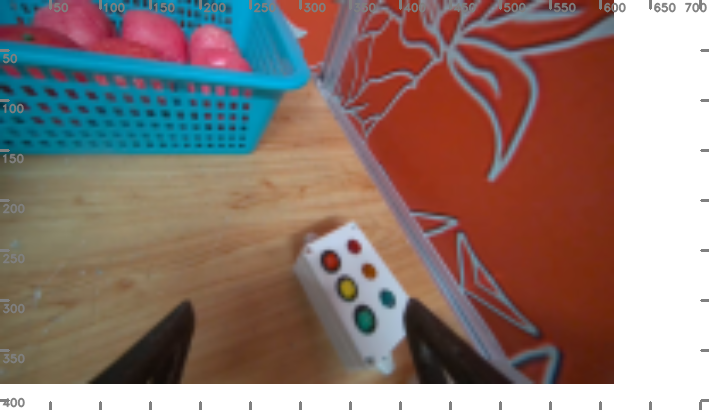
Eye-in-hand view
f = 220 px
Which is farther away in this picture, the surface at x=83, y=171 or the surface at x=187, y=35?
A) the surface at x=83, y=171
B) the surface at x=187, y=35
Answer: B
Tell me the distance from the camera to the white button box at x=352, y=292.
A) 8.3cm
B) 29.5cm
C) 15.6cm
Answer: C
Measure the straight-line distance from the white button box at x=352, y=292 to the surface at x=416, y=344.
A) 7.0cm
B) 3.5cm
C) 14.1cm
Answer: A
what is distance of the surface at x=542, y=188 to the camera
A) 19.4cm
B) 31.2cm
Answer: A
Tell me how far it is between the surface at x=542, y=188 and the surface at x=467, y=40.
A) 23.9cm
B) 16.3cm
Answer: B
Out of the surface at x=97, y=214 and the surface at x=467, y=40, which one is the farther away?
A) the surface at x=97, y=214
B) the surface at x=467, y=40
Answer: B
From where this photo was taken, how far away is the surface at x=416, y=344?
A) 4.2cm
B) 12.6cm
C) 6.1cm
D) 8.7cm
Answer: D
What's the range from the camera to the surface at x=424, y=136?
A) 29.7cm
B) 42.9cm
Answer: A
